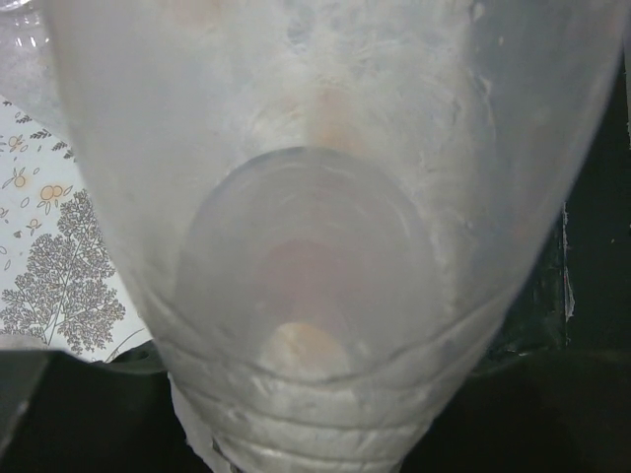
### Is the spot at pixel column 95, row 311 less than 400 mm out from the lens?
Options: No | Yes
Yes

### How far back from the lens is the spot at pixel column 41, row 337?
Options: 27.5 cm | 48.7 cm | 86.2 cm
27.5 cm

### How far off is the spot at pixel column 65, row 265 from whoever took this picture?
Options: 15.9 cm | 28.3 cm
28.3 cm

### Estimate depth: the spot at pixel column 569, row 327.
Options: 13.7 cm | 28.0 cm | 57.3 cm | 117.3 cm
28.0 cm

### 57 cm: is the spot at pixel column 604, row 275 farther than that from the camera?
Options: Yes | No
No

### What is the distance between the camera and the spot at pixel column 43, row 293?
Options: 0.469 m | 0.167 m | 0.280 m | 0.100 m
0.280 m

